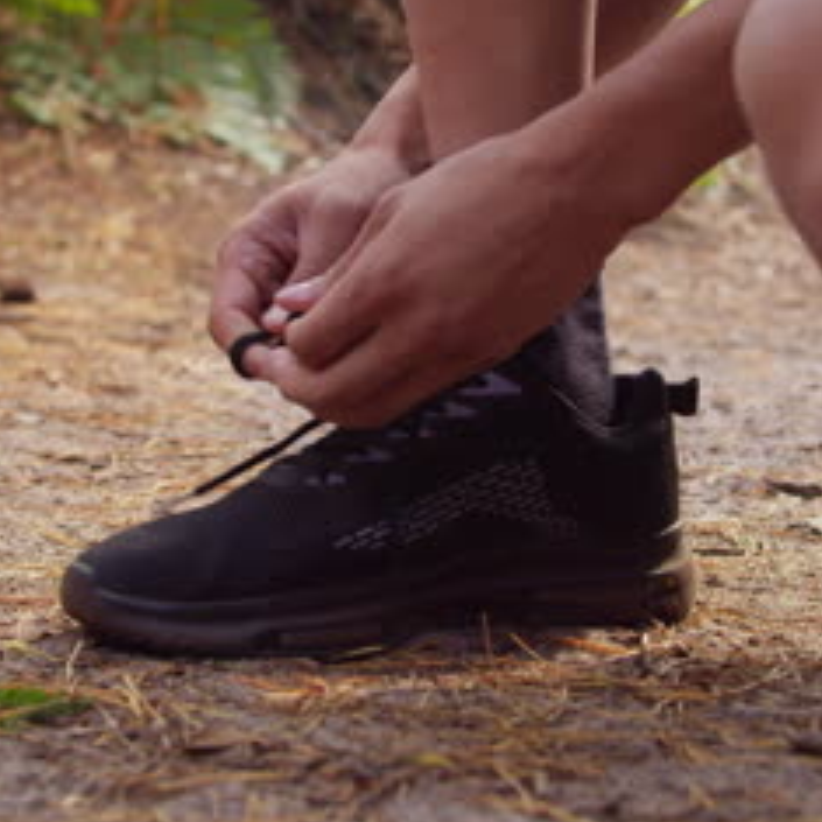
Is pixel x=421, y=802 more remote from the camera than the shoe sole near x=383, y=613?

no

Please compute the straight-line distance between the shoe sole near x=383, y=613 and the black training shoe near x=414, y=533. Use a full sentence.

The estimated distance from the black training shoe near x=414, y=533 to the shoe sole near x=383, y=613 is 4.1 cm.

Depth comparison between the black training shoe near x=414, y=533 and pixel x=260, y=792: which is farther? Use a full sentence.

Between the black training shoe near x=414, y=533 and pixel x=260, y=792, the one lying at greater depth is the black training shoe near x=414, y=533.

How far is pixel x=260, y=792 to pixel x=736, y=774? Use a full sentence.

The distance of pixel x=260, y=792 from pixel x=736, y=774 is about 19.4 cm.

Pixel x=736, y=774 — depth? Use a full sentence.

Pixel x=736, y=774 appears at a camera distance of 117.5 cm.

